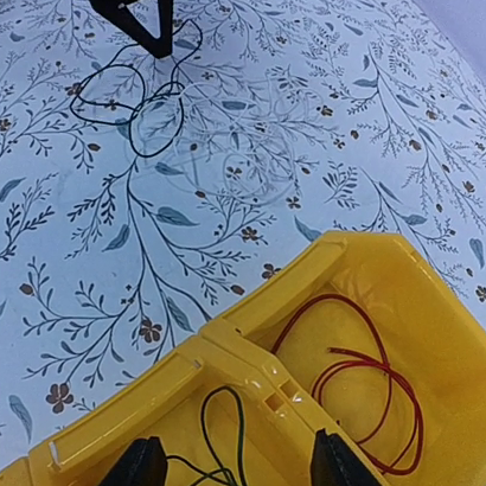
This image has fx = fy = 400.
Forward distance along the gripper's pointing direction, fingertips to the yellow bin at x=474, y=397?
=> Approx. 8.9 centimetres.
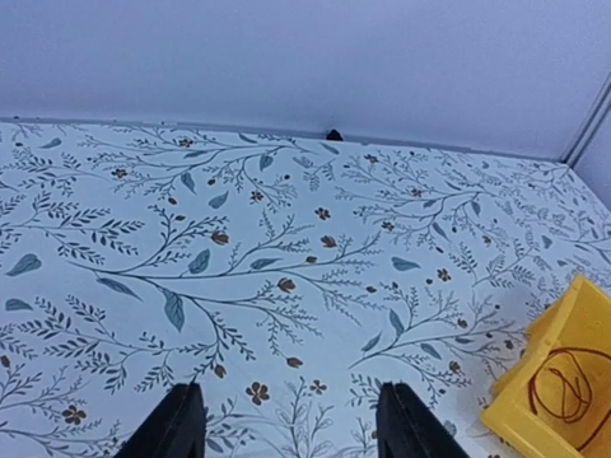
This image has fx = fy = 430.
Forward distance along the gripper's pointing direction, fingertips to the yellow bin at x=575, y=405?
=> Approx. 13.3 centimetres.
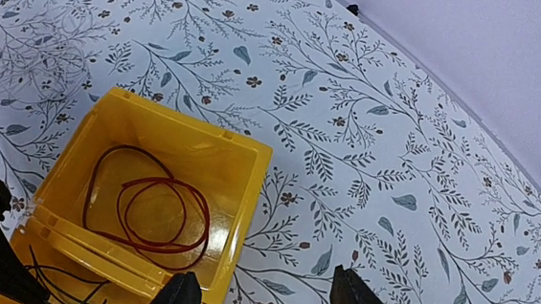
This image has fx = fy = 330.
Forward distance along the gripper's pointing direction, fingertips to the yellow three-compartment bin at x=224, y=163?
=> Approx. 15.7 centimetres.
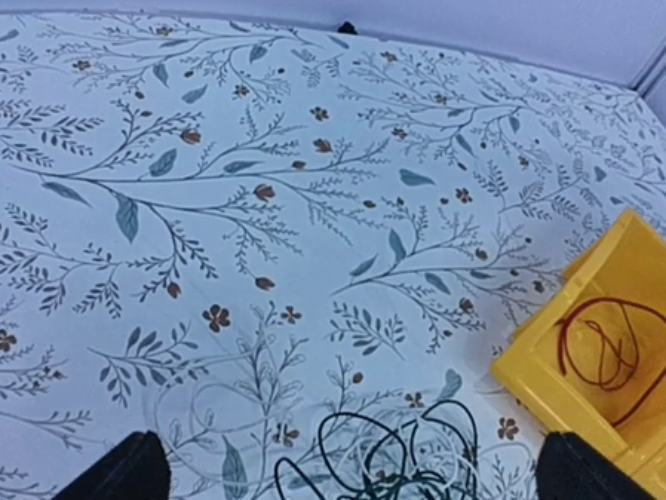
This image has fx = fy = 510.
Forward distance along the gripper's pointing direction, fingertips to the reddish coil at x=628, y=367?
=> Approx. 20.7 centimetres.
